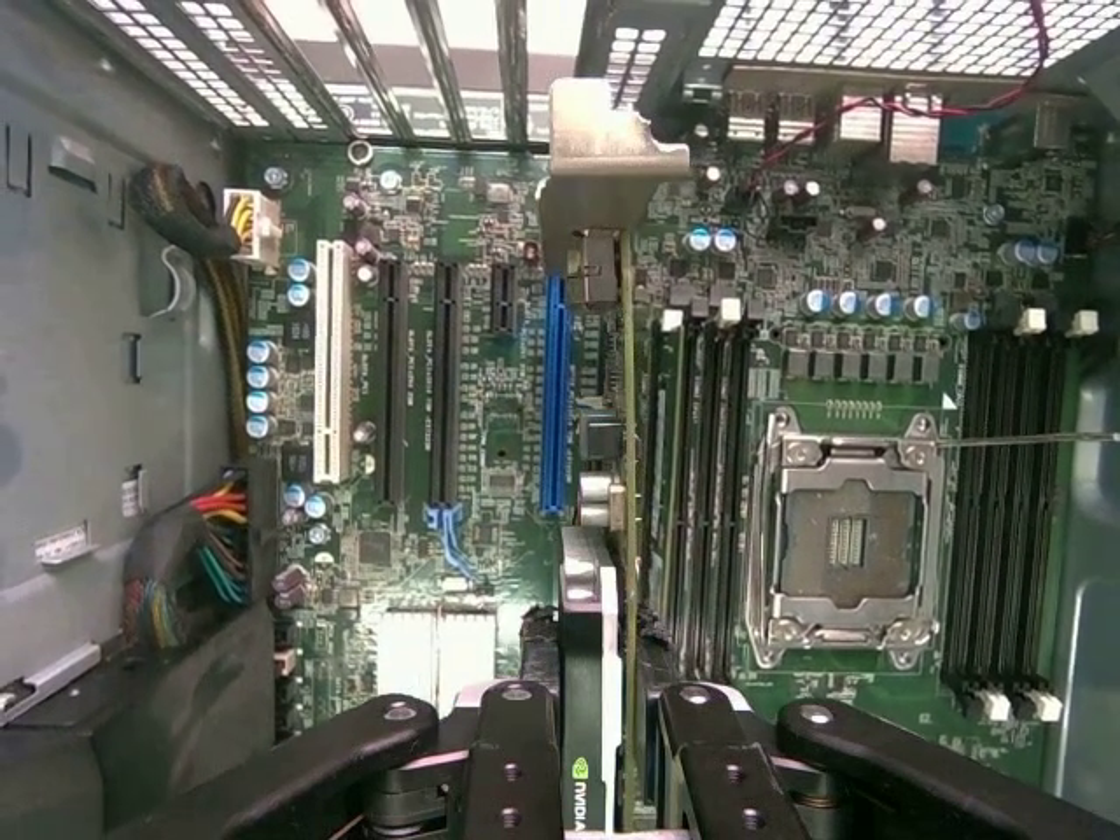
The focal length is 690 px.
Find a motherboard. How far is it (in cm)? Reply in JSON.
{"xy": [823, 301], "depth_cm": 25.5}
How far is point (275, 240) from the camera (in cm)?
24.8
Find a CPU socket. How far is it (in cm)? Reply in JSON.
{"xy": [846, 534], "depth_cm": 26.9}
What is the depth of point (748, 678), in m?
0.274
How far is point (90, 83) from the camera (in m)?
0.176
